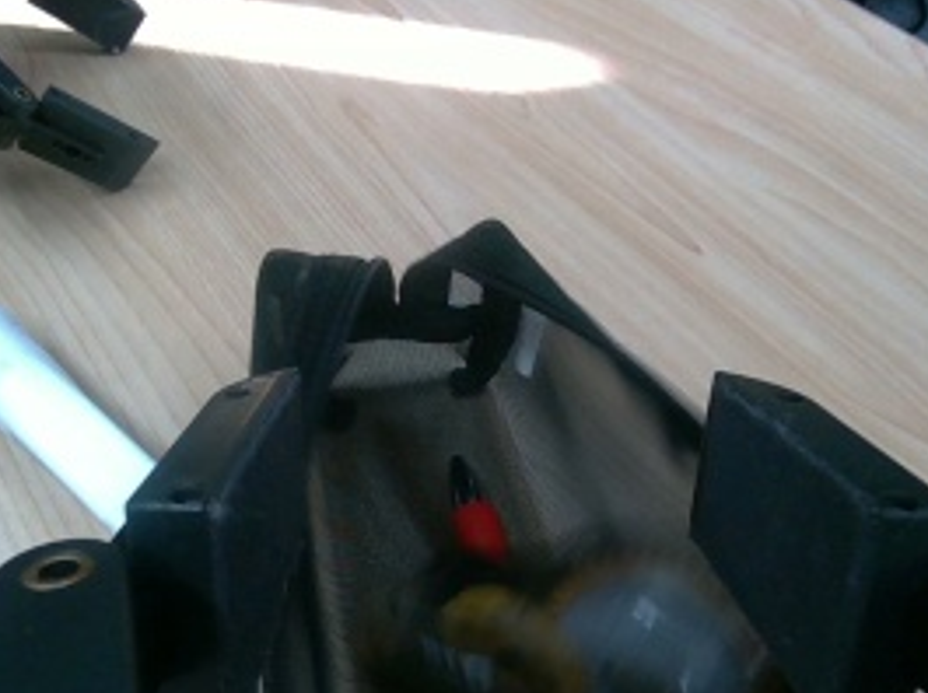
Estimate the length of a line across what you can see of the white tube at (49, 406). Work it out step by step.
Physical span ≈ 1.9 cm
Edges: (20, 438), (72, 381)
Apparent span = sqrt((72 - 20)^2 + (438 - 381)^2) = 77 px
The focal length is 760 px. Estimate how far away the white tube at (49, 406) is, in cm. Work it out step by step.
Distance = focal length * physical span / apparent span = 760 * 1.9 / 77 = 18.8 cm
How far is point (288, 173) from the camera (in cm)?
28.5
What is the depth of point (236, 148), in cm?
29.2
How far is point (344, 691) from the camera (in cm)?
17.8
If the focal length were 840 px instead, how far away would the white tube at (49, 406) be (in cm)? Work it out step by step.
Distance = focal length * physical span / apparent span = 840 * 1.9 / 77 = 20.7 cm
